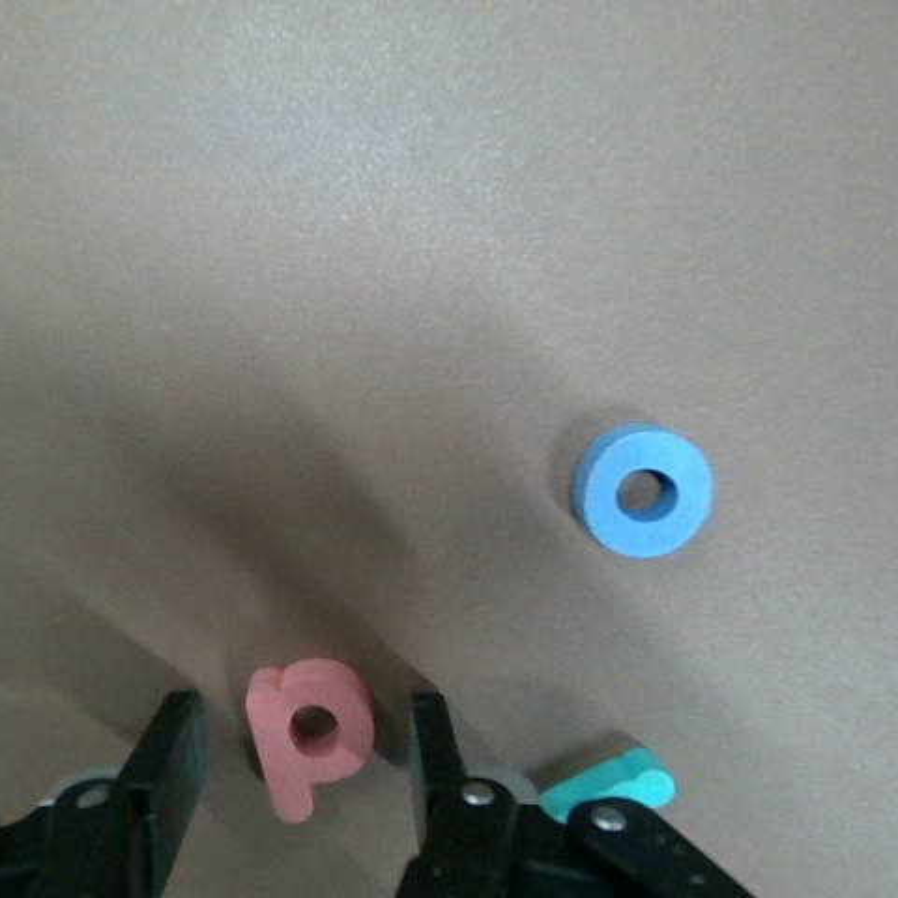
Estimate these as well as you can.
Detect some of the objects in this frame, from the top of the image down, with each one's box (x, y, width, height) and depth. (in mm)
- blue ring: [572, 423, 141, 135], 139 mm
- pink letter p: [245, 659, 129, 164], 151 mm

